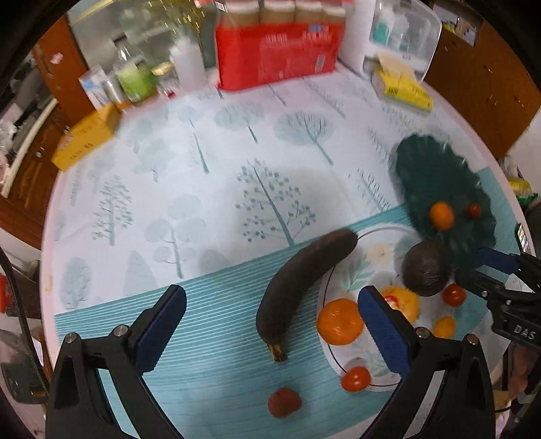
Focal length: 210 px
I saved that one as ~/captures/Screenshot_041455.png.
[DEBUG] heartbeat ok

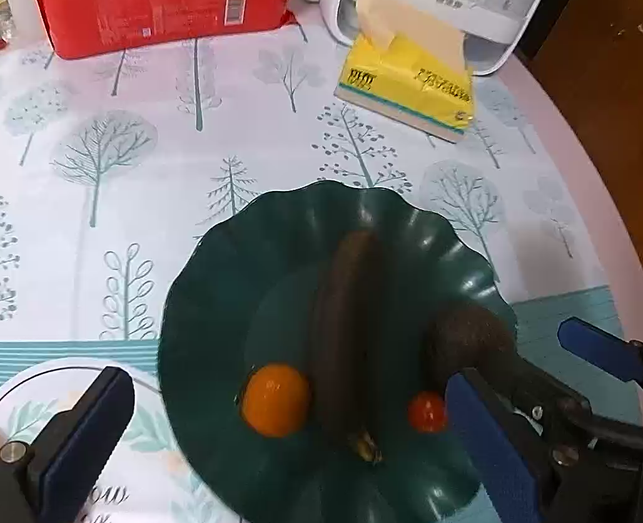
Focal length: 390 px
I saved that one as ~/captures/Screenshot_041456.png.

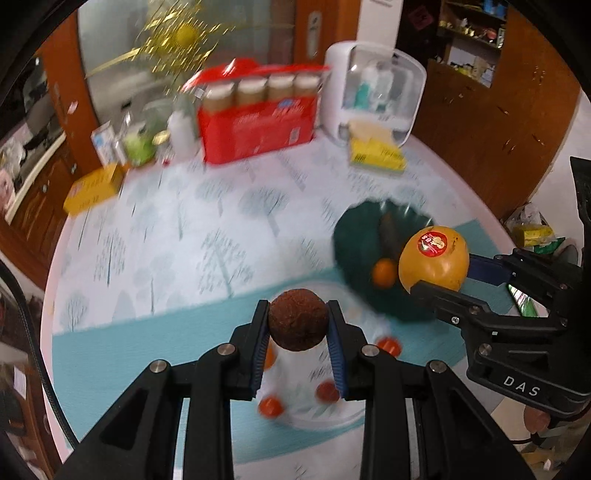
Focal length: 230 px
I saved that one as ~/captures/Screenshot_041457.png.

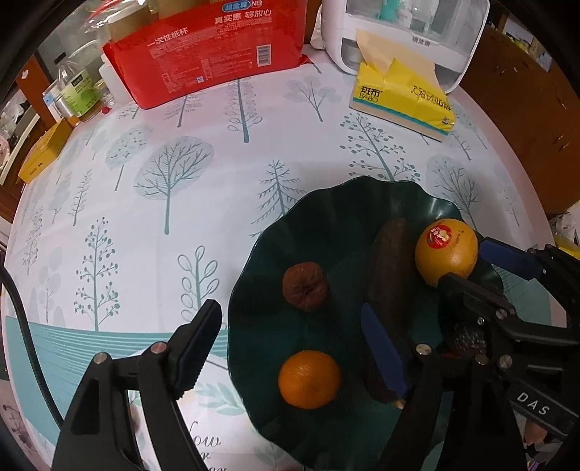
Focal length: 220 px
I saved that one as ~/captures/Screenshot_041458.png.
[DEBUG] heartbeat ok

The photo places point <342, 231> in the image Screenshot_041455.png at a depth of 0.203 meters.
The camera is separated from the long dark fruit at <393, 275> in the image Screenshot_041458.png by 0.128 meters.
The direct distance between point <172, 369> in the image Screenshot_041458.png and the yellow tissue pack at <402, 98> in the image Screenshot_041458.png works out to 0.307 meters.
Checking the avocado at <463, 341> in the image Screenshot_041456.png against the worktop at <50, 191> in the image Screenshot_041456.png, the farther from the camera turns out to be the worktop.
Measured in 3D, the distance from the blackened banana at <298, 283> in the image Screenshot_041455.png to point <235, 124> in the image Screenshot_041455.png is 0.259 meters.
